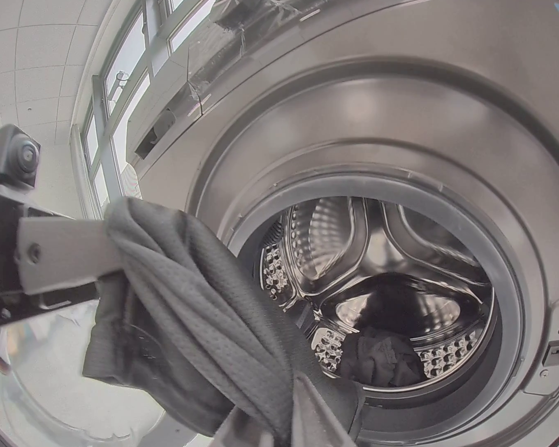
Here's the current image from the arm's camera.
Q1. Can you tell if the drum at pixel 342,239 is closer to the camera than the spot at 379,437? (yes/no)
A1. No.

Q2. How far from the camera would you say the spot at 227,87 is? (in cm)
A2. 17.8 cm.

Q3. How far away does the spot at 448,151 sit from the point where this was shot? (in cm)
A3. 11.0 cm.

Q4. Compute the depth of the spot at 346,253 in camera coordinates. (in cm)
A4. 46.4 cm.

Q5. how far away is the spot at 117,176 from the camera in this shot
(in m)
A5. 2.127 m.

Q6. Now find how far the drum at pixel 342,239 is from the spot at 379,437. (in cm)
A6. 37.3 cm.

